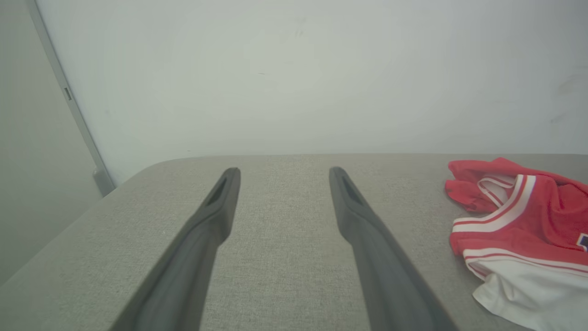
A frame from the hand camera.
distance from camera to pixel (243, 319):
20.5 cm.
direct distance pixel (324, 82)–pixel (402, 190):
38.2 cm.
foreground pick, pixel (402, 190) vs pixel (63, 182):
Pixel (402, 190).
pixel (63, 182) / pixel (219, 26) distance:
67.1 cm.
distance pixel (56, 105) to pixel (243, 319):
84.4 cm.
